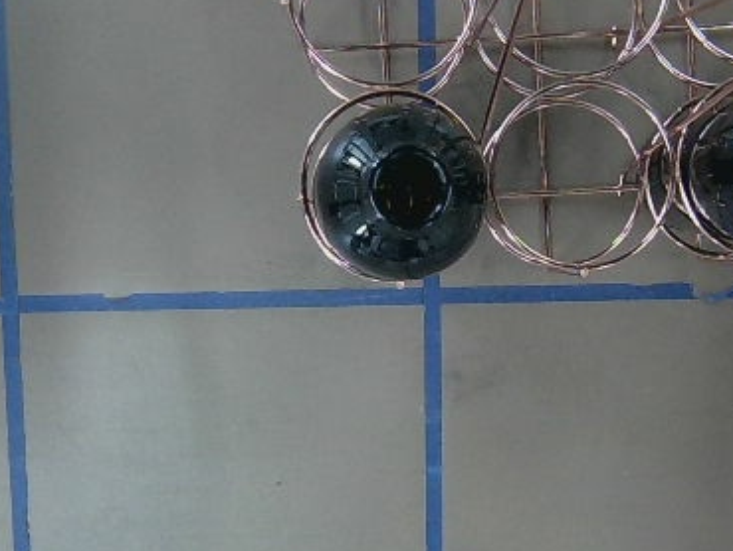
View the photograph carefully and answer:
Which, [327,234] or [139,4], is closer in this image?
[327,234]

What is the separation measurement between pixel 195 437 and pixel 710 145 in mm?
326

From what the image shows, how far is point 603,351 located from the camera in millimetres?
529

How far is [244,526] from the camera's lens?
539mm

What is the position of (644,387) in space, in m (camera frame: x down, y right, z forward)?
(0.066, 0.164, 0.528)

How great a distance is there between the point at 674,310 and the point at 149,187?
0.31 m

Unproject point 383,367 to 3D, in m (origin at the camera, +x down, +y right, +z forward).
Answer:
(0.054, 0.010, 0.534)

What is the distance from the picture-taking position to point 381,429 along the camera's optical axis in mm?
535

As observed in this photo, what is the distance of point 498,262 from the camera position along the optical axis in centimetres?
53.1

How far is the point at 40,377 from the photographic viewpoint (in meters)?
0.54

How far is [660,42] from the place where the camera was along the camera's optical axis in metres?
0.53

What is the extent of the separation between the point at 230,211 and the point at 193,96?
0.07 meters

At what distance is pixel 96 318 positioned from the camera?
541mm

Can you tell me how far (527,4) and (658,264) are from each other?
0.17 meters

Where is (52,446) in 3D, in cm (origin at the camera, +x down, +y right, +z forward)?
(10.1, -18.4, 54.3)

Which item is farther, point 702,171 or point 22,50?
point 22,50

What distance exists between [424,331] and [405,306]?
19 millimetres

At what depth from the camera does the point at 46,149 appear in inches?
21.28

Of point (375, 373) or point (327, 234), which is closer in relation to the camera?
point (327, 234)

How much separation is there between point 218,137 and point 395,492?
230mm

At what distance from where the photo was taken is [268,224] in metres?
0.54
